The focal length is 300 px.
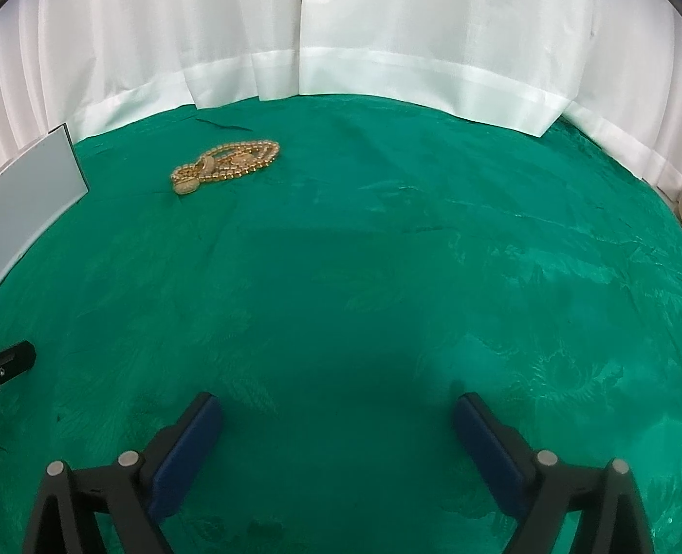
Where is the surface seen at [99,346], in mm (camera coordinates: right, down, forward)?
(-132, 34, 121)

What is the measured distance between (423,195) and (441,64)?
0.311 metres

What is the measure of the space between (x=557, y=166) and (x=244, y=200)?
36.7 centimetres

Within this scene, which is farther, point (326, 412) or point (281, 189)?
point (281, 189)

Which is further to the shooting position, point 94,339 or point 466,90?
point 466,90

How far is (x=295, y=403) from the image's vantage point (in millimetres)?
107

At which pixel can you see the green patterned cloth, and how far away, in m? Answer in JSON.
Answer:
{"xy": [390, 274], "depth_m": 0.154}

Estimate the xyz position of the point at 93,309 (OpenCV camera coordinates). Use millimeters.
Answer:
(-153, 15, 138)

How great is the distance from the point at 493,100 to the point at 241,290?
0.446m

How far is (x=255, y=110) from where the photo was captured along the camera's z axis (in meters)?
0.384

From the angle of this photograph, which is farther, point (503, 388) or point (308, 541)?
point (503, 388)

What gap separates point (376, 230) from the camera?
17.9 centimetres

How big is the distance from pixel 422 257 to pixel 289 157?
6.43 inches

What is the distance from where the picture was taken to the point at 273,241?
173 millimetres

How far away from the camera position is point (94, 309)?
0.138 meters

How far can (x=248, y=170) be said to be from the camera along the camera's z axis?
0.239m

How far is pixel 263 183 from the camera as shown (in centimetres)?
22.4

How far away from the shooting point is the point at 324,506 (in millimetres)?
80
